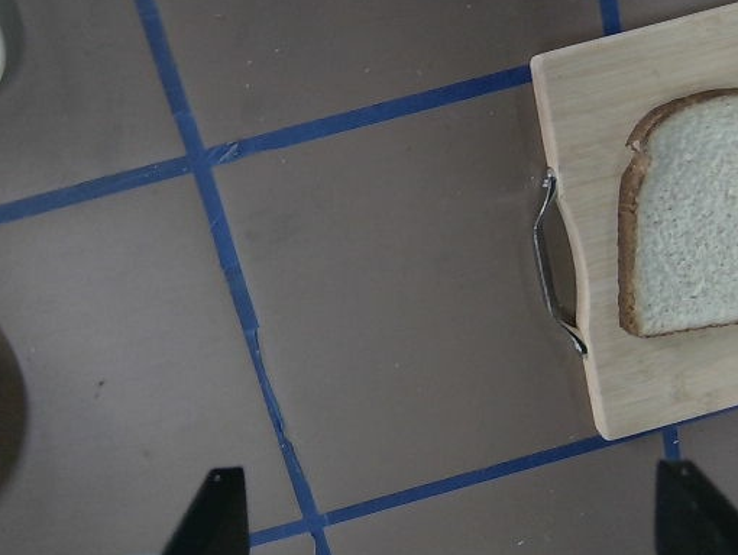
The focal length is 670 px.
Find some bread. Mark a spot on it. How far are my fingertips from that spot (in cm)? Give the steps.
Where the fingertips would meet: pixel (446, 477), depth ≈ 16.0 cm
Bread: pixel (714, 190), depth ≈ 37.7 cm
Forward = object depth - fingertip depth = 37.7 - 16.0 = 21.7 cm
Right of the fingertips ≈ 16.6 cm
Down from the fingertips ≈ -8.2 cm
Straight-line distance = √(forward² + right² + down²) = √(21.7² + 16.6² + (-8.2)²) = 28.5 cm
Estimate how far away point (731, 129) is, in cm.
36.7
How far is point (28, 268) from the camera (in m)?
0.37
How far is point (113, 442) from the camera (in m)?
0.40
